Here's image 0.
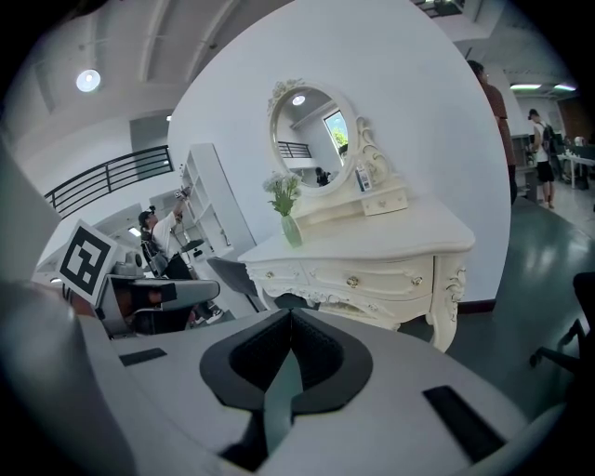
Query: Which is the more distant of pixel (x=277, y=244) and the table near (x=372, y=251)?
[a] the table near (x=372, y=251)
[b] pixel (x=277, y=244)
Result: [b] pixel (x=277, y=244)
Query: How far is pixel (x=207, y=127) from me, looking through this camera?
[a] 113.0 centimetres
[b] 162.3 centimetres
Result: [a] 113.0 centimetres
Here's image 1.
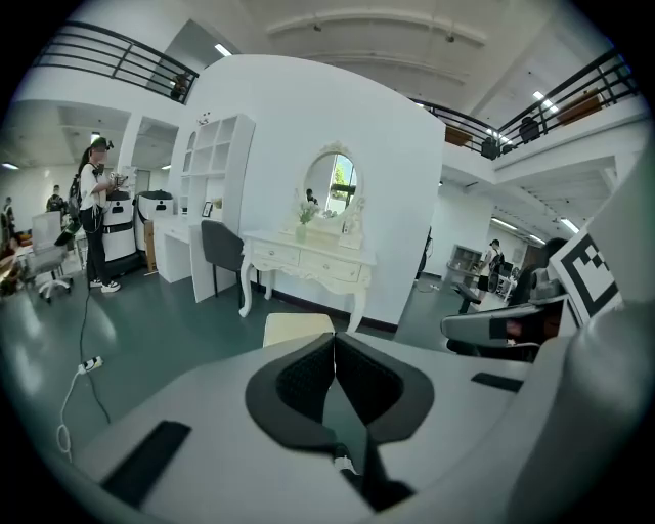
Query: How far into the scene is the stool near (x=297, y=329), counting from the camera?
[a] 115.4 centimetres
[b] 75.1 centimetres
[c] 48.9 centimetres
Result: [b] 75.1 centimetres
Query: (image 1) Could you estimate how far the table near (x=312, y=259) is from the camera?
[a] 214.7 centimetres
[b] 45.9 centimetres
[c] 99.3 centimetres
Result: [c] 99.3 centimetres
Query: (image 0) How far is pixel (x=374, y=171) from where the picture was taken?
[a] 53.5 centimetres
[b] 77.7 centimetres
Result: [a] 53.5 centimetres
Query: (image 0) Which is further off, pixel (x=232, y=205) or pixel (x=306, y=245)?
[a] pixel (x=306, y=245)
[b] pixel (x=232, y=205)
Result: [b] pixel (x=232, y=205)
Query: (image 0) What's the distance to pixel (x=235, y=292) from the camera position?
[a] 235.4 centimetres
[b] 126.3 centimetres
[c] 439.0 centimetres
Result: [b] 126.3 centimetres
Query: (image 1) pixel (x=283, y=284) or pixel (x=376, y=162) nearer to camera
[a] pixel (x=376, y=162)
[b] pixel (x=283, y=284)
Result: [a] pixel (x=376, y=162)
